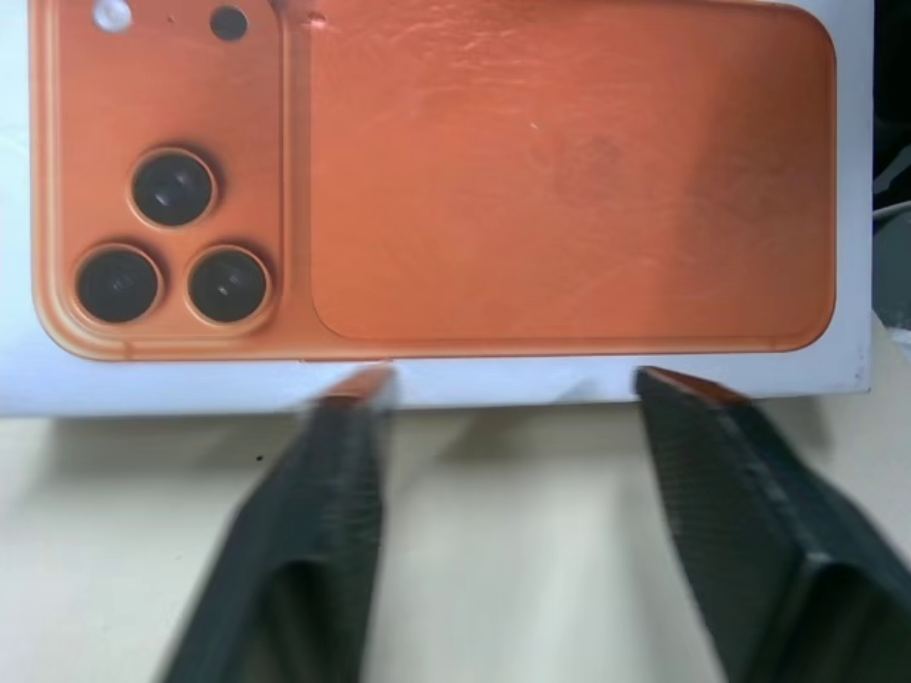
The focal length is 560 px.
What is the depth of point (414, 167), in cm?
10.8
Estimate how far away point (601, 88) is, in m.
0.111
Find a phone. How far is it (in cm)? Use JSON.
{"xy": [279, 178], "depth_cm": 10.6}
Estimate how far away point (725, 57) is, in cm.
11.3
